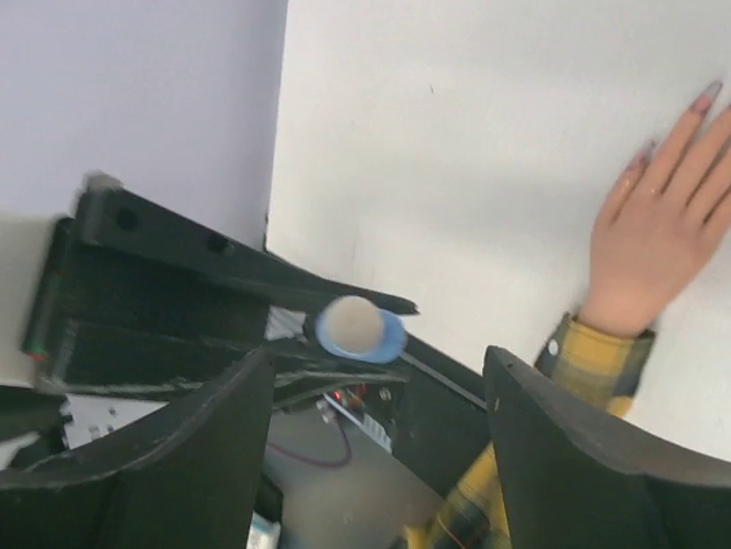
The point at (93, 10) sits 0.668 metres from the camera.
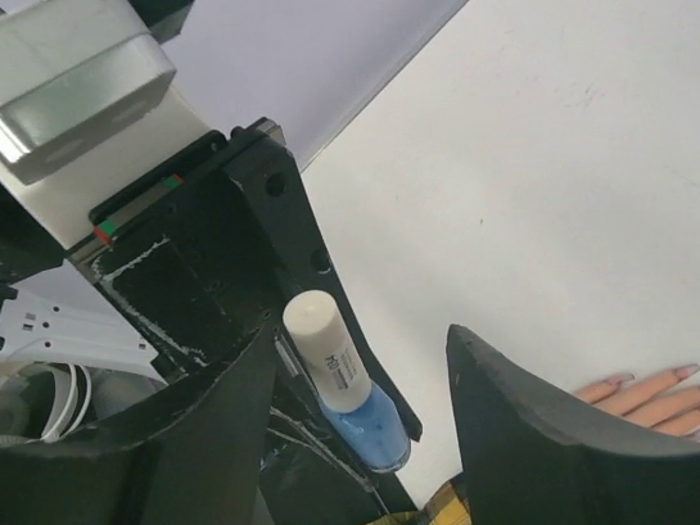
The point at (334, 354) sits 0.139 metres from the camera.
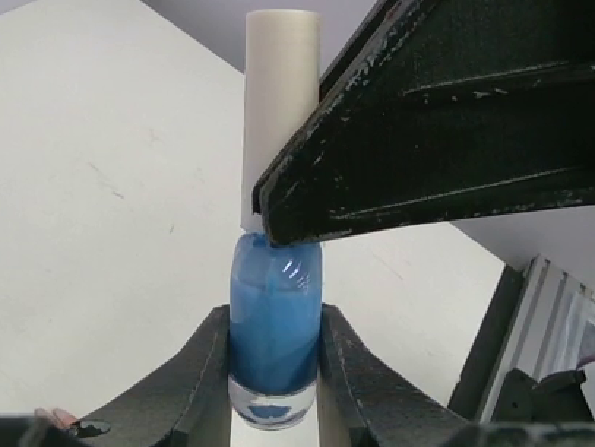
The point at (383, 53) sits 0.105 metres from the camera.
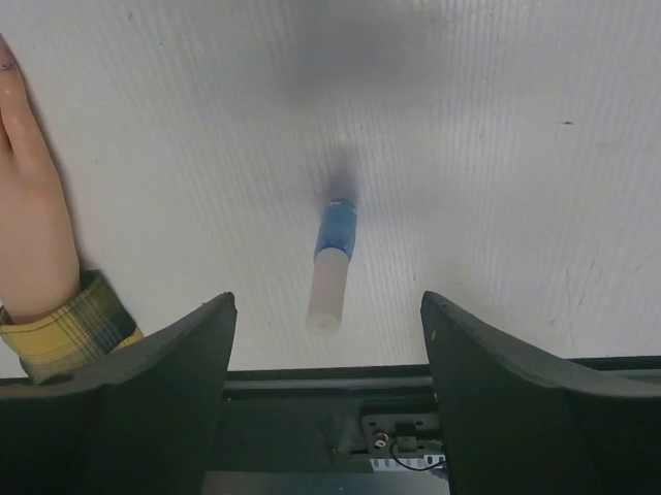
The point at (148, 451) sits 0.078 metres from the camera.
